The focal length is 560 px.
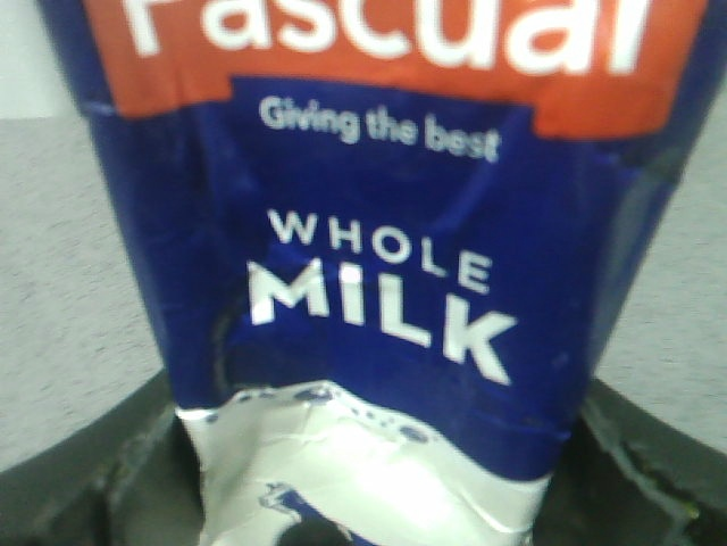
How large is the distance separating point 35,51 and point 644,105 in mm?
585

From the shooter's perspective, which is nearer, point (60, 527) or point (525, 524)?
point (60, 527)

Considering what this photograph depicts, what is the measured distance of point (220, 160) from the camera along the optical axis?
2.61 inches

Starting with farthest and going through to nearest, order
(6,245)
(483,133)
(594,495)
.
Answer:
1. (6,245)
2. (594,495)
3. (483,133)

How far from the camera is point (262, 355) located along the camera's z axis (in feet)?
0.274

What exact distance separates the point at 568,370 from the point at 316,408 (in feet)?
0.132

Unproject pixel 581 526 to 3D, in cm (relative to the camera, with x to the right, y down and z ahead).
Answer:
(3.4, 4.3, 8.8)

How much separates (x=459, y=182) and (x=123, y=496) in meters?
0.062

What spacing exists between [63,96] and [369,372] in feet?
1.842

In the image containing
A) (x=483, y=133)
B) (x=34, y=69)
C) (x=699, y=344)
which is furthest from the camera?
(x=34, y=69)

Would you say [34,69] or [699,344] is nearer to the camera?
[699,344]

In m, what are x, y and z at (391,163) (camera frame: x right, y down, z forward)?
(0.003, -0.009, 0.061)

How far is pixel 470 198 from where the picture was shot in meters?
0.060

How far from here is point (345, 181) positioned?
0.064 m

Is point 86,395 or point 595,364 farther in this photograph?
point 86,395

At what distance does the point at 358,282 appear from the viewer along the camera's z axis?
0.238 ft

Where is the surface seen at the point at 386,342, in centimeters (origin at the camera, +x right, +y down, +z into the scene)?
(0.3, 1.3, 7.8)

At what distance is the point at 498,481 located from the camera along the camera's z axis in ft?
0.279

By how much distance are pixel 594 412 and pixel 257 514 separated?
6.2cm

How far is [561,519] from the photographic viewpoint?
0.300 ft

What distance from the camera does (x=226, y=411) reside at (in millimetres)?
89

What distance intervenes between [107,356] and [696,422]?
0.958 feet

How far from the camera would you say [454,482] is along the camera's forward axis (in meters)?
0.090
